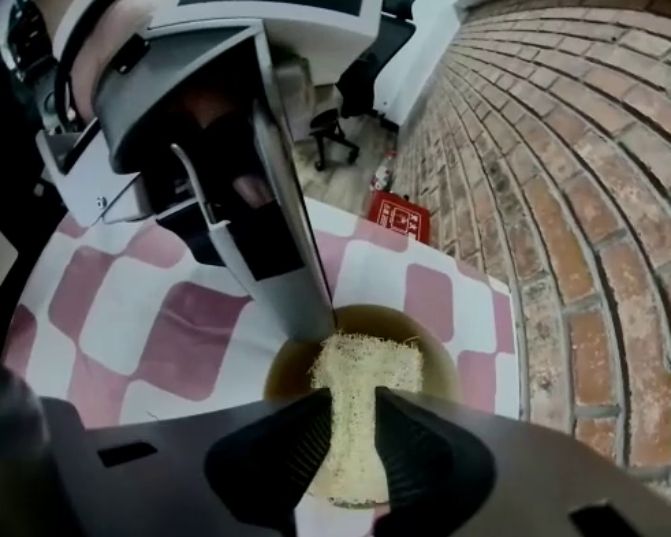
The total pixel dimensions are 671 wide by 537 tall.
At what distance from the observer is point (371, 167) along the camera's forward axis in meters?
1.525

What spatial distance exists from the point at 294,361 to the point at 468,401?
0.182m

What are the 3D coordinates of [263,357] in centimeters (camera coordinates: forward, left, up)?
(14.8, 5.7, -6.8)

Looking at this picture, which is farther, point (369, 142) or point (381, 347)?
point (369, 142)

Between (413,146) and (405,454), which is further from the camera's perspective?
(413,146)

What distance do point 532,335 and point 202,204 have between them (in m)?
0.351

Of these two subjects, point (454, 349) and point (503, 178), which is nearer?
point (454, 349)

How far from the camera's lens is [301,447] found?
6.8 centimetres

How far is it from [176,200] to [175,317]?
9.7cm

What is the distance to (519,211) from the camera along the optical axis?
0.285 meters

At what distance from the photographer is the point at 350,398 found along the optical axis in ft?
0.352

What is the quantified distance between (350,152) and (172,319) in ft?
5.369

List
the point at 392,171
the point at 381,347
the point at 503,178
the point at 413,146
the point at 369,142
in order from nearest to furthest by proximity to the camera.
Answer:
the point at 381,347 < the point at 503,178 < the point at 413,146 < the point at 392,171 < the point at 369,142

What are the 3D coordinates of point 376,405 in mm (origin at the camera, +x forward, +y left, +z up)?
(97, -22, -74)

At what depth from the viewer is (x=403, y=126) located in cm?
182.6

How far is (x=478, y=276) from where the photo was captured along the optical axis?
0.246m

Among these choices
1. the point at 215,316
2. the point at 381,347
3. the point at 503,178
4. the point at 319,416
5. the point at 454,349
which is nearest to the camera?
the point at 319,416

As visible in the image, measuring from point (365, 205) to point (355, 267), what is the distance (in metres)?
1.219

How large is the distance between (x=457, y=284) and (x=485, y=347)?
0.084 m

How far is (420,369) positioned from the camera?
4.70 inches

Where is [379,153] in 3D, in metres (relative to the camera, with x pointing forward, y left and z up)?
(1.645, -0.362, 0.993)

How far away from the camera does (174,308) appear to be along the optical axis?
14.7 cm

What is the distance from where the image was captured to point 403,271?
21.5 centimetres
